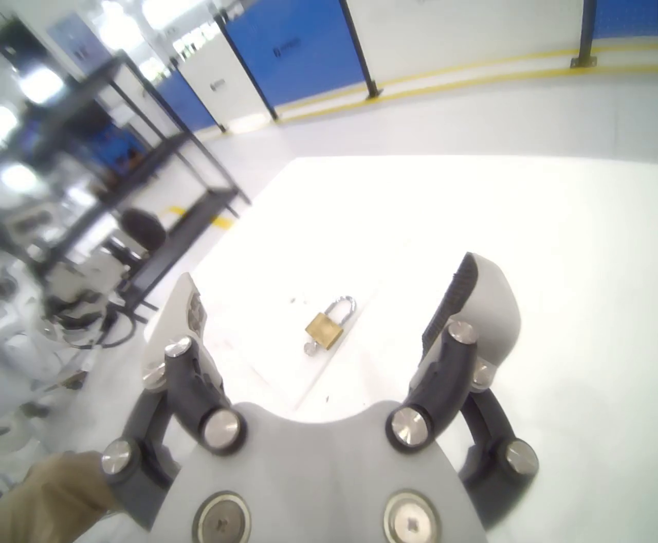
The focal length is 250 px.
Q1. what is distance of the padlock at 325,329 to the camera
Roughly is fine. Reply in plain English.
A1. Along the camera's viewing axis, the padlock at 325,329 is 0.33 metres out.

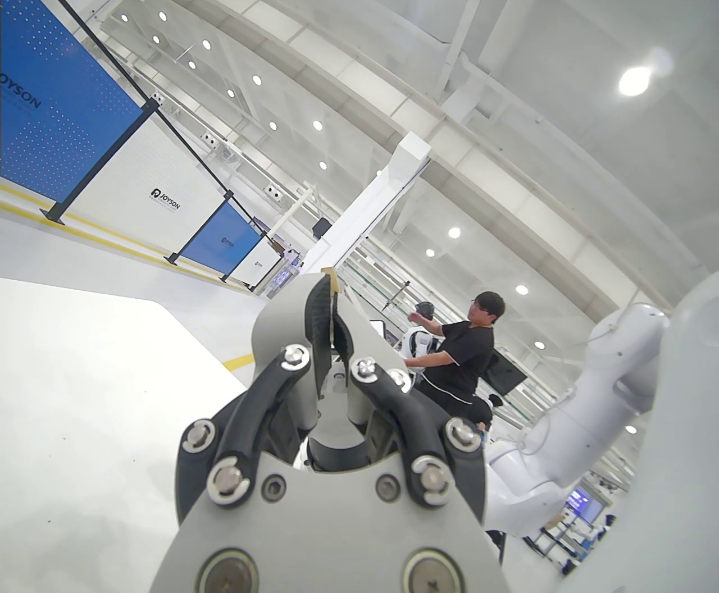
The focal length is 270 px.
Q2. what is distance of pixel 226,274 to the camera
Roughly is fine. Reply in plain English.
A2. Along the camera's viewing axis, pixel 226,274 is 4.60 metres out.

